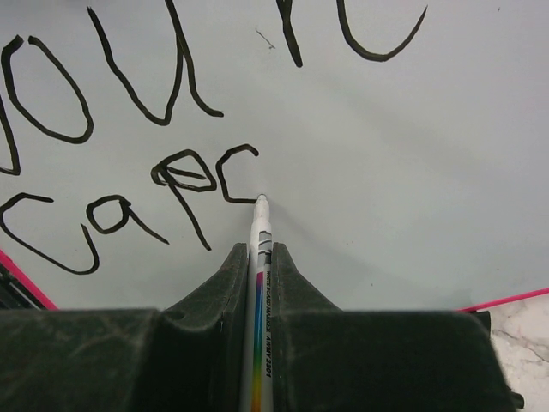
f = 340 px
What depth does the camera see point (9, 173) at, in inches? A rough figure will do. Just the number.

7

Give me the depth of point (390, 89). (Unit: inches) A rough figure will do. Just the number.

6

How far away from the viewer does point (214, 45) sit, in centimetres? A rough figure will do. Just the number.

14

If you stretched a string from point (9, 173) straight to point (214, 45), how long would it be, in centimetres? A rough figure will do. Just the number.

12

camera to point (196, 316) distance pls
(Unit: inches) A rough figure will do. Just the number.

3

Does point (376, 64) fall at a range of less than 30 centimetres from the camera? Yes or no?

Yes

